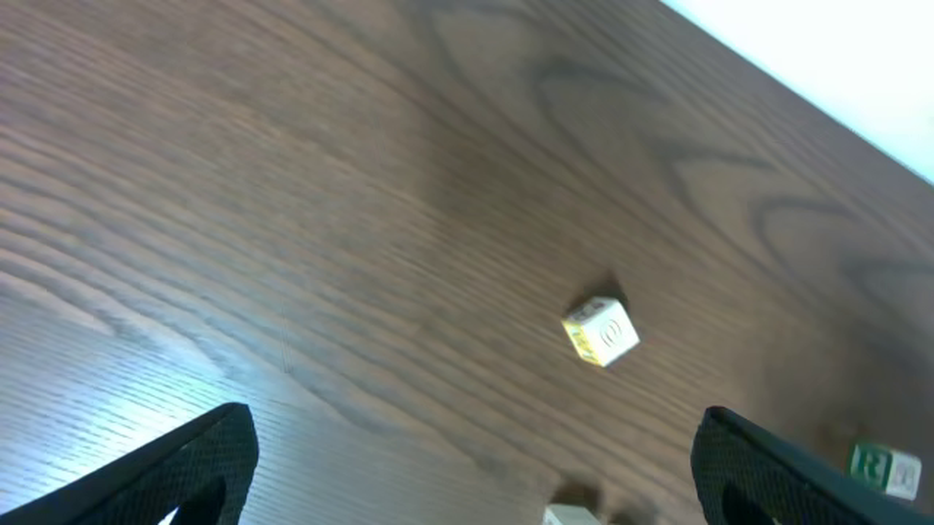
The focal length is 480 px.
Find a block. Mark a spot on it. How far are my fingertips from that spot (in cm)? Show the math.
Where the fingertips would meet: at (466, 430), depth ≈ 9.5 cm
Block: at (599, 325), depth ≈ 29.2 cm
Forward = object depth - fingertip depth = 29.2 - 9.5 = 19.7 cm
Right of the fingertips ≈ 8.0 cm
Down from the fingertips ≈ 0.5 cm
Straight-line distance = sqrt(forward^2 + right^2 + down^2) = sqrt(19.7^2 + 8.0^2 + 0.5^2) = 21.3 cm
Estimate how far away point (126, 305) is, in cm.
25.5
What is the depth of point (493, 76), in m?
0.310
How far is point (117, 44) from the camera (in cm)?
25.6
